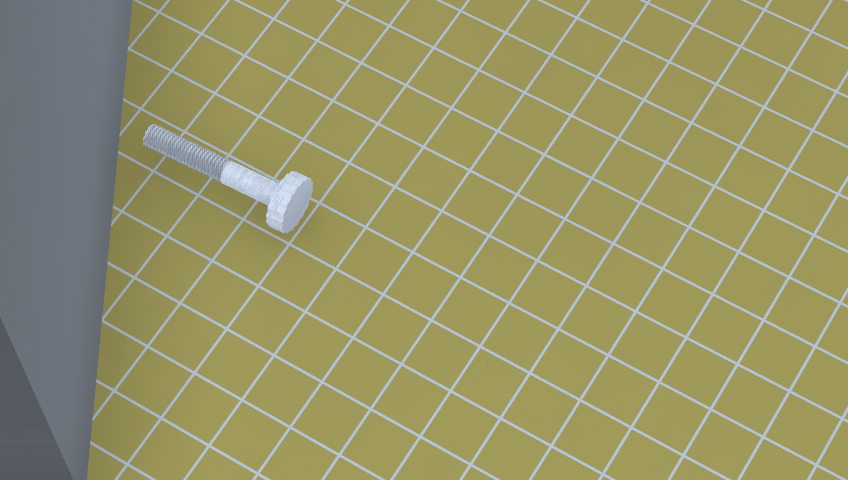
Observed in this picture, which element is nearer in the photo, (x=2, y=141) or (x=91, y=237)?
(x=2, y=141)

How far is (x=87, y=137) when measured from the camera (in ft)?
1.948

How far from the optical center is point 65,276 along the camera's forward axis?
0.560 meters

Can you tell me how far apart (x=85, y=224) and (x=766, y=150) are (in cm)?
21.9

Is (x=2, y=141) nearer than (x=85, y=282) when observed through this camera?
Yes

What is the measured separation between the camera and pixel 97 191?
61.0 centimetres

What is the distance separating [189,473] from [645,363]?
0.142 m

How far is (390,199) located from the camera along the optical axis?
2.085 ft

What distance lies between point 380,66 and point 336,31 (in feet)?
0.068

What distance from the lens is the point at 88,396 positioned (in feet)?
1.947

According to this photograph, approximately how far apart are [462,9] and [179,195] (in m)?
0.117

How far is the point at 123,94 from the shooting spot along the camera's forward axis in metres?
0.657

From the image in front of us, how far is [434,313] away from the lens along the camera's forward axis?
0.615 m

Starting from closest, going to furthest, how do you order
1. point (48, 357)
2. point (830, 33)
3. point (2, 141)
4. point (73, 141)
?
point (2, 141) → point (48, 357) → point (73, 141) → point (830, 33)

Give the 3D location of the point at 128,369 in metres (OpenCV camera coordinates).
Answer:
(-0.090, 0.040, 0.608)

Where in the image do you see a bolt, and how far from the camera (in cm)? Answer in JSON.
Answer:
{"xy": [238, 177], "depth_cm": 62.5}

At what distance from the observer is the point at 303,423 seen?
0.598 m

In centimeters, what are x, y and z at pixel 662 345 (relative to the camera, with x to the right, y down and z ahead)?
(7.3, 3.2, 60.8)
